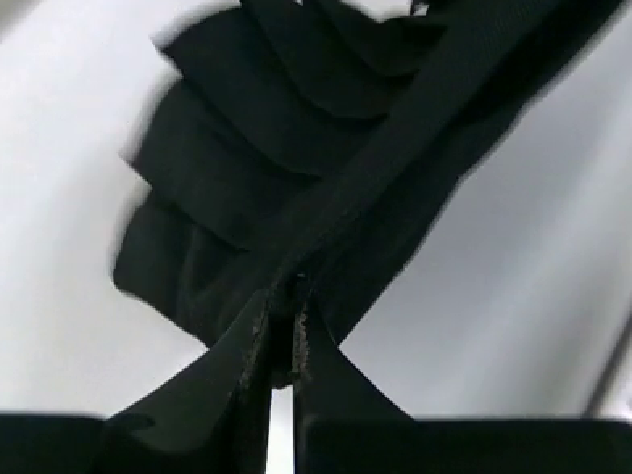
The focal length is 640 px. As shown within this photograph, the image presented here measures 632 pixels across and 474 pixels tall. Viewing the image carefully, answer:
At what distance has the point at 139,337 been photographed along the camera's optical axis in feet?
1.830

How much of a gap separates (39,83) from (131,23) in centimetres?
11.9

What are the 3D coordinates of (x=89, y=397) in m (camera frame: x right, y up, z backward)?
(-0.194, -0.137, -0.538)

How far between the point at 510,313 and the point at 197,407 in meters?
0.511

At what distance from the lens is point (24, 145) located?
25.10 inches

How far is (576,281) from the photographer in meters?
0.565

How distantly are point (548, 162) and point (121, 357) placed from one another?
0.437 meters

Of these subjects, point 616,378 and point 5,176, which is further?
point 5,176

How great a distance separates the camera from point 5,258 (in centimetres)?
59.0

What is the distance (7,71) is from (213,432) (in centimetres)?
71.4

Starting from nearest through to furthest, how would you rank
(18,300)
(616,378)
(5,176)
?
(616,378) < (18,300) < (5,176)

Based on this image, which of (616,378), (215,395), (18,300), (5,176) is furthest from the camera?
(5,176)

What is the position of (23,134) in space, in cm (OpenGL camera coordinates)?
(-30.0, 10.5, -64.3)

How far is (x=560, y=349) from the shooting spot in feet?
1.779

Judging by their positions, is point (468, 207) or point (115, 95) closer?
point (468, 207)

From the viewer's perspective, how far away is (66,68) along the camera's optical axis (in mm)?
674

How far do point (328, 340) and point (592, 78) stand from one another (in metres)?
0.633

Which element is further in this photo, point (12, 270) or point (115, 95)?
point (115, 95)

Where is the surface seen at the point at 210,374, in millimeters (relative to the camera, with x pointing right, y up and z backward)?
(-16, -21, -94)

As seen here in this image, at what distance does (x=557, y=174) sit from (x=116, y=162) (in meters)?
0.429

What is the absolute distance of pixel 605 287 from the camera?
562 millimetres

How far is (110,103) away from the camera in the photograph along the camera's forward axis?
654mm

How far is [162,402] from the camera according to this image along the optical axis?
0.084 metres
